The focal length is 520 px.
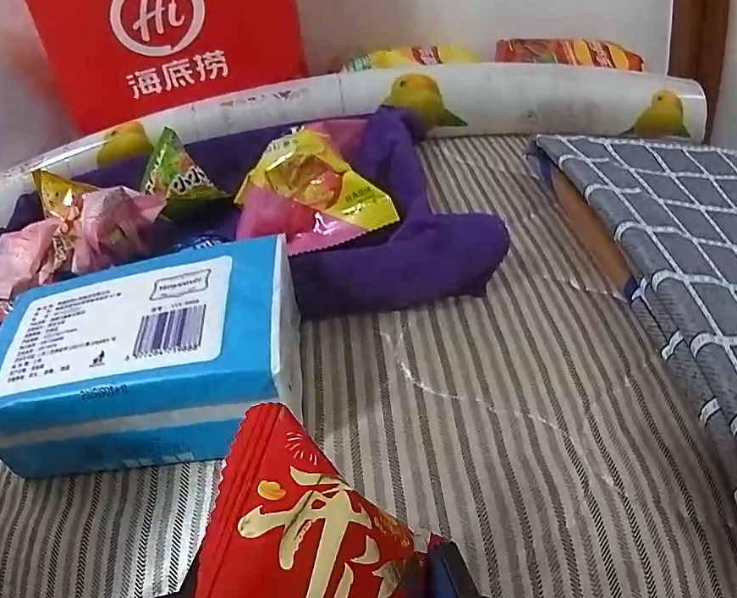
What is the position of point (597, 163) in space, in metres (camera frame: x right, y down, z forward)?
(0.157, -0.101, 0.330)

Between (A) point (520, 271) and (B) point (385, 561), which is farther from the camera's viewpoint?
(A) point (520, 271)

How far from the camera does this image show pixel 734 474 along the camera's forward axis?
0.581 ft

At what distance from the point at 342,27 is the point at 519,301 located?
1.323 feet

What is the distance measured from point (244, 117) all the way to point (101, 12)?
0.572 feet

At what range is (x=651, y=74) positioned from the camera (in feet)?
1.410

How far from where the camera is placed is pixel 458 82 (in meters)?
0.415

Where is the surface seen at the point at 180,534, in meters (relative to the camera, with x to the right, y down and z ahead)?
(-0.080, 0.097, 0.193)

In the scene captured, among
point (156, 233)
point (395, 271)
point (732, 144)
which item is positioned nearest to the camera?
point (395, 271)

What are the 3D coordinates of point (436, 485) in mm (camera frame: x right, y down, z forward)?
(29, 76, 203)

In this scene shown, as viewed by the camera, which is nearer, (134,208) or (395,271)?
(395,271)

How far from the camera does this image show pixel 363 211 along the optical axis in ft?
1.004

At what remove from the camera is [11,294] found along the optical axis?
29.1 cm

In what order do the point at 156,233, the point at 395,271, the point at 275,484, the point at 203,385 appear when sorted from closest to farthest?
the point at 275,484 → the point at 203,385 → the point at 395,271 → the point at 156,233

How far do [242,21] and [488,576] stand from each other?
17.63 inches

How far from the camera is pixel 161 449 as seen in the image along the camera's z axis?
0.688ft

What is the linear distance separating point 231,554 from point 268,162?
0.872 feet

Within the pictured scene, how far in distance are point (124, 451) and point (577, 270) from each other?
0.272m

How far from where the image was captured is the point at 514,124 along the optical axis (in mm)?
445

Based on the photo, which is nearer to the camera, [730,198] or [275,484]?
[275,484]

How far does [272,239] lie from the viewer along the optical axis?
0.242 meters

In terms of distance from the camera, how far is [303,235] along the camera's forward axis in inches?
12.30

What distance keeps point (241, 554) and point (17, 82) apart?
0.525m
